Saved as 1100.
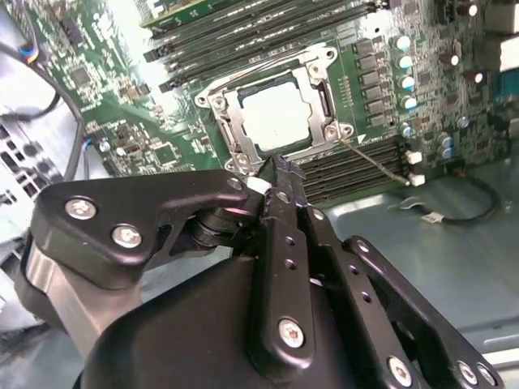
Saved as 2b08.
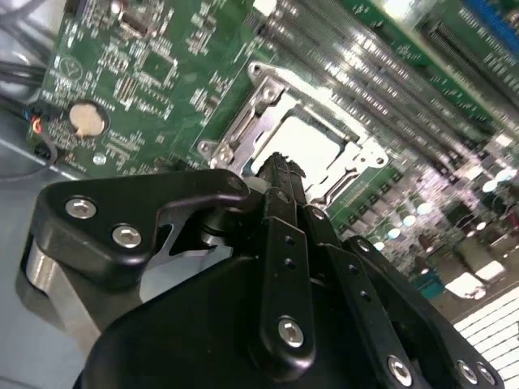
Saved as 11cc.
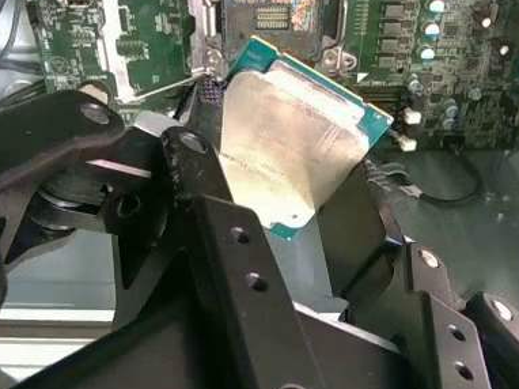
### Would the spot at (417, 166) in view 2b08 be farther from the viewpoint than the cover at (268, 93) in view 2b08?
Yes.

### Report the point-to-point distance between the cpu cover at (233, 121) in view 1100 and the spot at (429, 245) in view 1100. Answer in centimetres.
15.8 centimetres.

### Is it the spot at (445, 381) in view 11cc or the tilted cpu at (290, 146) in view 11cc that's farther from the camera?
The tilted cpu at (290, 146) in view 11cc.

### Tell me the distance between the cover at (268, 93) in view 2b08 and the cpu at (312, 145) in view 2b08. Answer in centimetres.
4.0 centimetres.

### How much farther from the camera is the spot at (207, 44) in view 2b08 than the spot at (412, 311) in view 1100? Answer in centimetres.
7.2 centimetres.

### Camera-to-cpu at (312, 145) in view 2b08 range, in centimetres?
18.9 centimetres.

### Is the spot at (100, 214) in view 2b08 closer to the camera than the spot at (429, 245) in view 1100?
Yes.

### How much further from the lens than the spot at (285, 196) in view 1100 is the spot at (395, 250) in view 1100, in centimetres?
9.3 centimetres.

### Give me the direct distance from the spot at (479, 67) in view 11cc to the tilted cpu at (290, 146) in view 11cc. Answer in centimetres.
23.0 centimetres.

